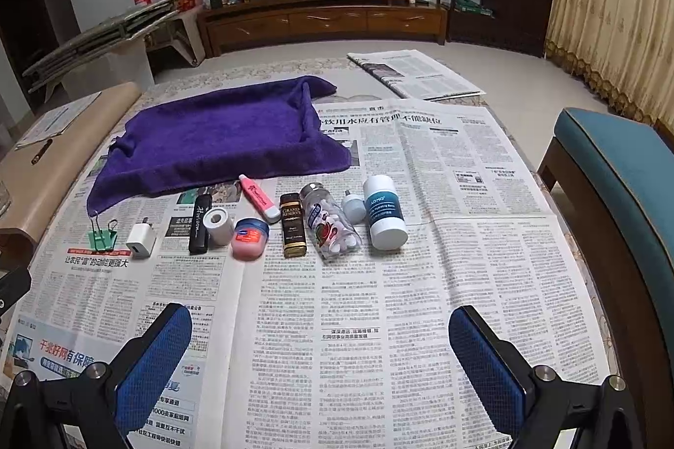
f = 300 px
Tapping the green binder clip at pixel column 102, row 240 on its left edge sends it which way, away from the centre or toward the centre of the image? Answer: toward the centre
If a sideways scanning beam hits the white charger at pixel column 140, row 240 after the pink jar at pixel column 250, row 238, is it travelling toward the left or right? Answer: left
With x increasing to the right across the image, is the x-coordinate of the pink jar at pixel column 250, row 238 greater than that of the white bottle at pixel column 383, row 211? Answer: no
Suppose a pointer is wrongly resting on the white bottle at pixel column 383, row 211 instead of the white charger at pixel column 140, row 240. To fix it, should it slide left or right in the picture? Answer: left
Placing a thin print of this photo face down on a lightbox and looking down through the paper, which side would the green binder clip at pixel column 102, row 240 appear on: left or right? Answer: right
